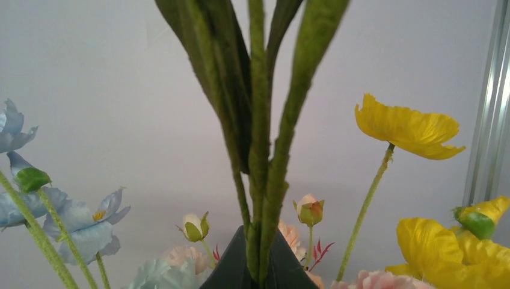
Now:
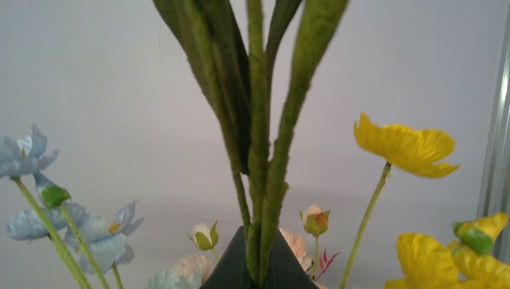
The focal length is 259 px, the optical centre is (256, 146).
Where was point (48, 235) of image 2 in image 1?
[24, 222]
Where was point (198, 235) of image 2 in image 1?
[188, 225]
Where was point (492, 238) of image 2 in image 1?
[495, 222]
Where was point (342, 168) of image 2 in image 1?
[333, 161]
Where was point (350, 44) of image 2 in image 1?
[344, 36]
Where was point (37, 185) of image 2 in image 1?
[12, 166]
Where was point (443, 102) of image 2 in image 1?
[433, 96]
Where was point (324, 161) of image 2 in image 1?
[315, 154]
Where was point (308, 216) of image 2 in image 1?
[303, 206]
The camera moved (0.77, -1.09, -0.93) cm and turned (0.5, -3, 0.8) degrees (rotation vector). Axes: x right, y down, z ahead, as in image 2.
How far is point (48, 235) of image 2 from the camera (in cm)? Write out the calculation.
Same point in image 1: (24, 222)
Lens distortion: small
Corrected for the turn = (24, 222) rotated by (-0.5, 3, -0.8) degrees = (48, 224)
Disparity in y = 224 − 235 = -11 px
Pixels from centre = 224 − 146 = 78 px
Depth = (focal length × move down − pixels from centre × move ahead) ÷ disparity = (259 × (-1.09) − 78 × (-0.93)) ÷ (-11) = (-282.31 − (-72.54)) ÷ (-11) = -209.77 ÷ (-11) = 19.1 cm
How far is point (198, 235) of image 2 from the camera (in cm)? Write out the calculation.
Same point in image 1: (188, 225)
Lens distortion: small
Corrected for the turn = (188, 225) rotated by (-0.5, 3, -0.8) degrees = (203, 227)
Disparity in y = 227 − 235 = -8 px, too small to triangulate
Estimated depth ≈ 29.1 cm
